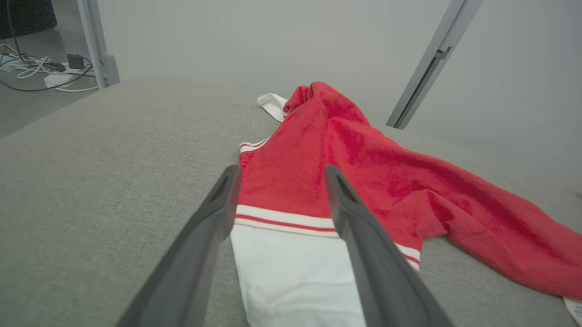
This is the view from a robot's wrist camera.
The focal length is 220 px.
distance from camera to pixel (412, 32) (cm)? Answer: 57.4 centimetres.
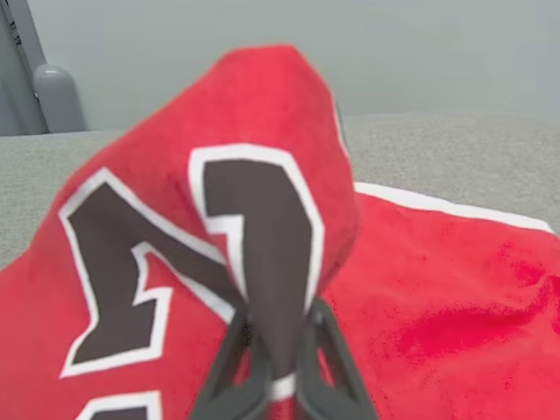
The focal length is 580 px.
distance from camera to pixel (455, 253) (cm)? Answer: 22.8 centimetres.
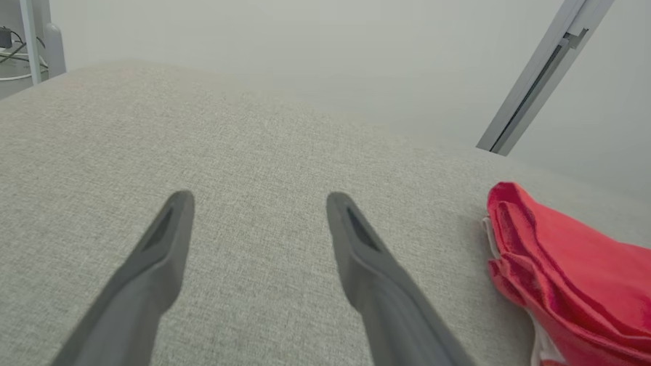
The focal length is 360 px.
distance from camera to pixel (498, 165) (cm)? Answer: 41.2 centimetres.
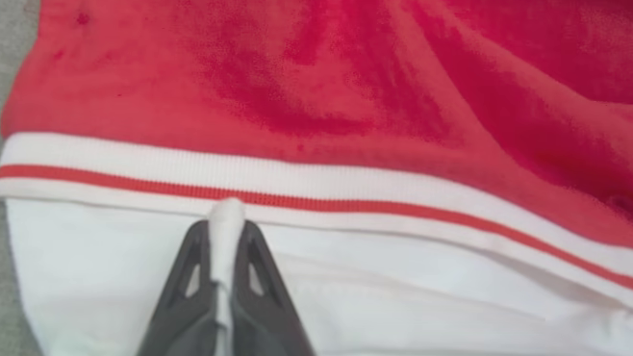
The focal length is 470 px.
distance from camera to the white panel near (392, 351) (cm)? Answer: 10.5 centimetres.
